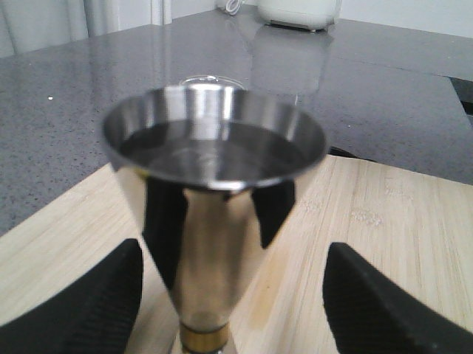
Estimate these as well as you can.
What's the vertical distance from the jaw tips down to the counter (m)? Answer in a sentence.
I'd estimate 0.082 m.
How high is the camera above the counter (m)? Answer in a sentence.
It's 0.169 m up.
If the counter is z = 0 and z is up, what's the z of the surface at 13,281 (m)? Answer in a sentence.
Its height is 0.019 m.
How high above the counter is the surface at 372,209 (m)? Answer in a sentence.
It's 0.020 m up.
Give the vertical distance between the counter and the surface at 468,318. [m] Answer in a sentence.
It's 0.020 m up.
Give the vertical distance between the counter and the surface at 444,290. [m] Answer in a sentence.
Its height is 0.020 m.
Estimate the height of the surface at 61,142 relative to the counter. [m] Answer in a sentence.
It's 0.000 m up.
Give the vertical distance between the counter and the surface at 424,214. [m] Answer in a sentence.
It's 0.020 m up.
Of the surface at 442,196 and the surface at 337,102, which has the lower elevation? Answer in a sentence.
It's the surface at 337,102.
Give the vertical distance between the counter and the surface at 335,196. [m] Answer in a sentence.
Its height is 0.020 m.
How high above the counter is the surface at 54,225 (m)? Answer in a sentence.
It's 0.020 m up.
